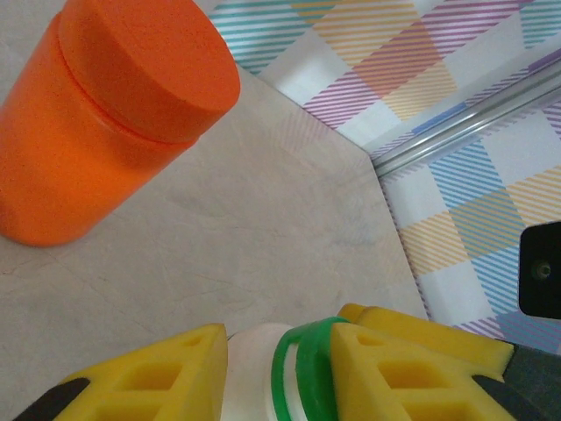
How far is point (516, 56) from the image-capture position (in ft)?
1.53

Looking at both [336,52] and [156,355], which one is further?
[336,52]

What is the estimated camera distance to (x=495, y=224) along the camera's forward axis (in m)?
0.52

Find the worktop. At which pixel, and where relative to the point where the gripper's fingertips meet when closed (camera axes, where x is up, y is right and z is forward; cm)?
(264, 220), offset (2.8, -1.0, 19.3)

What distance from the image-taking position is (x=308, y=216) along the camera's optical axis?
0.35m

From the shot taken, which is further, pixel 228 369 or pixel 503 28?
pixel 503 28

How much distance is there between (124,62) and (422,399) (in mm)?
93

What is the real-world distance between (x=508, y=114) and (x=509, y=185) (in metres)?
0.11

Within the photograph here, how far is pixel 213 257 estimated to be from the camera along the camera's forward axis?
0.22 m

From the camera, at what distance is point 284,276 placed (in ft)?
0.90

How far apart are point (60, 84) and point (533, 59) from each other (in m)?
0.60

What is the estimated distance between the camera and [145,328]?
16.9 centimetres

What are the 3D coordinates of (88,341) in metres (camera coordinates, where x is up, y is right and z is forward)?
(-0.056, -0.081, 0.147)

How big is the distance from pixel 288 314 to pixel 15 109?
21.0 centimetres

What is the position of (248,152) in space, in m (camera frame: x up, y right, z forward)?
(0.053, -0.024, 0.308)

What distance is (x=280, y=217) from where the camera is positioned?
30.7 cm

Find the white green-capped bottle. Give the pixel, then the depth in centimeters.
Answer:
(252,361), 9.9 centimeters

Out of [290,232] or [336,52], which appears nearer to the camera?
[290,232]

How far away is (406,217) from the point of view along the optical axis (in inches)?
24.04
